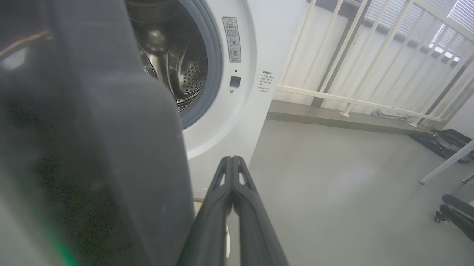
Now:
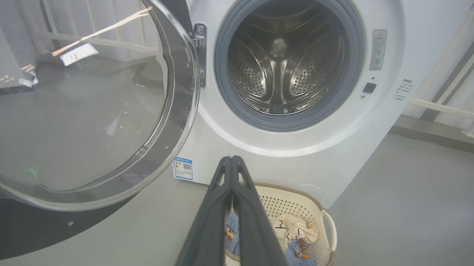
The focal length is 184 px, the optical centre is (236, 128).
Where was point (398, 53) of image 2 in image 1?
[252, 43]
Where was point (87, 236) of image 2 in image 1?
out of view
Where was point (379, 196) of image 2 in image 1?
[280, 181]
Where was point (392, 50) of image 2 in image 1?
[246, 40]
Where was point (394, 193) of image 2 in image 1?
[292, 175]
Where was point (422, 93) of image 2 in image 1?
[309, 84]
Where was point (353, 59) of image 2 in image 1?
[210, 51]
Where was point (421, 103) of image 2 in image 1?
[309, 93]
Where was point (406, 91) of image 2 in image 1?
[268, 82]
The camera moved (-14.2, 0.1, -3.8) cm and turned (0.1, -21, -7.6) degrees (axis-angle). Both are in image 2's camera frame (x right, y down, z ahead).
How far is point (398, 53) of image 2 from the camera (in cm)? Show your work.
Same point in image 1: (252, 43)
Lens distortion: too large to triangulate
Estimated depth ~ 34.3 cm
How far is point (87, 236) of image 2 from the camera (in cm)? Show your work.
Same point in image 1: out of view, so can't triangulate
Estimated depth ~ 46.4 cm
